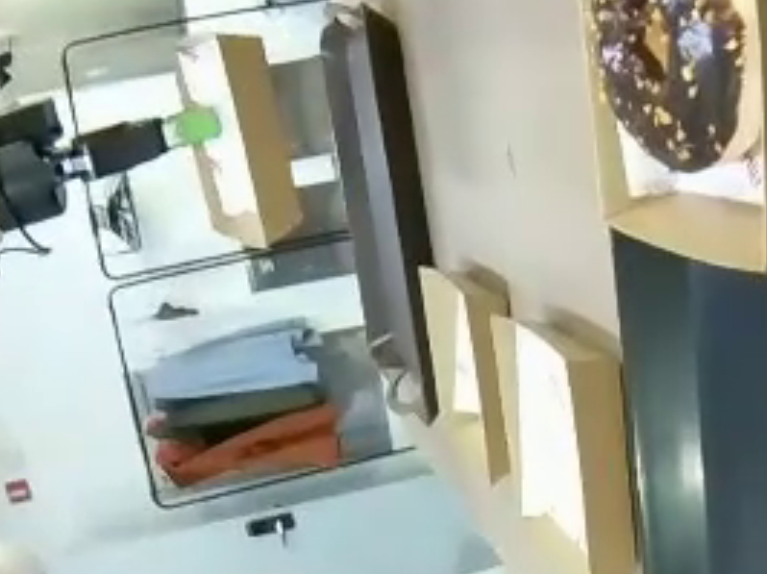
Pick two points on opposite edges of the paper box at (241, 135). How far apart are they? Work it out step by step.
Actual span: about 14.3 cm
Endpoints: (221, 35), (264, 247)
Apparent span = sqrt((264 - 221)^2 + (247 - 35)^2) = 216 px
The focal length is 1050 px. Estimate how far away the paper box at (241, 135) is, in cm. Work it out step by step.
Distance = focal length * actual span / apparent span = 1050 * 14.3 / 216 = 69.5 cm
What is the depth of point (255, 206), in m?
0.665
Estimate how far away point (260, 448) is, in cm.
466.8
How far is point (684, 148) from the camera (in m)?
0.334
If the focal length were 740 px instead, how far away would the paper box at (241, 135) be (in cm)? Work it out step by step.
Distance = focal length * actual span / apparent span = 740 * 14.3 / 216 = 49.0 cm
